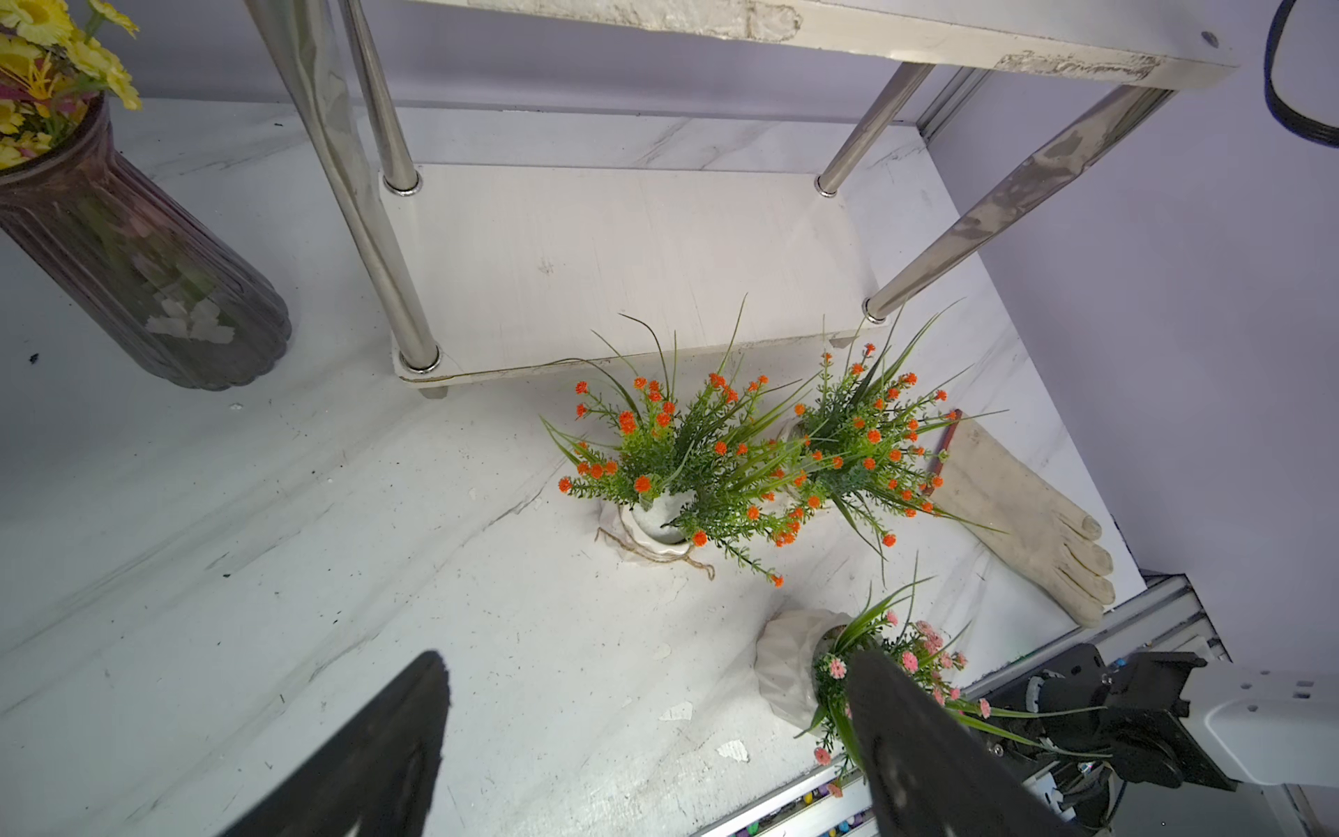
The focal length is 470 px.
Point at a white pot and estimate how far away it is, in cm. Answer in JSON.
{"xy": [792, 635], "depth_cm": 39.1}
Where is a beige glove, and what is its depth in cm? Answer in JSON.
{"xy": [992, 489], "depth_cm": 56.1}
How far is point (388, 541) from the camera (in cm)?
38.1
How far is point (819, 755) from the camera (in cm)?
31.7
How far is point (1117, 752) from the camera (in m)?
0.395
